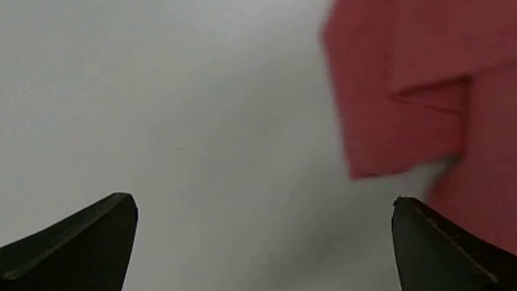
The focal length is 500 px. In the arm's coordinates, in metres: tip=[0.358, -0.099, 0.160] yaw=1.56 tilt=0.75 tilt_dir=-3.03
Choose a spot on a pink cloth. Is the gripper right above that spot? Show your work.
Pink cloth: at (512, 30)
Spot straight below the gripper: (299, 143)
Offset right in the image ≈ 0.111 m
Offset up in the image ≈ 0.063 m
Image right, in the arm's axes = (cos(yaw), sin(yaw)) = (cos(1.56), sin(1.56)) = (0.011, 1.000)
Image up, in the arm's axes = (-sin(yaw), cos(yaw)) = (-1.000, 0.011)
Move = offset right × image right + offset up × image up = 0.111 × (0.011, 1.000) + 0.063 × (-1.000, 0.011) = (-0.062, 0.112) m
New position = tip + move = (0.358, -0.099) + (-0.062, 0.112) = (0.296, 0.013) m
Distance to move = √((-0.062)² + 0.112²) = 0.128 m
Lined up (within 0.02 m)? 0.128 ≥ 0.02, so no
